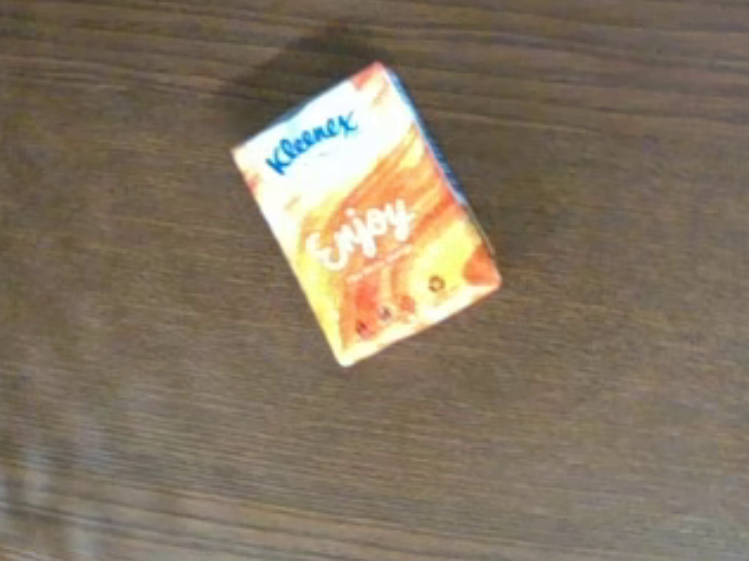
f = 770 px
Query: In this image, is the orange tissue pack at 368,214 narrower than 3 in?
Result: Yes.
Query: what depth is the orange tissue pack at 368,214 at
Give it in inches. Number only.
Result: 8.8
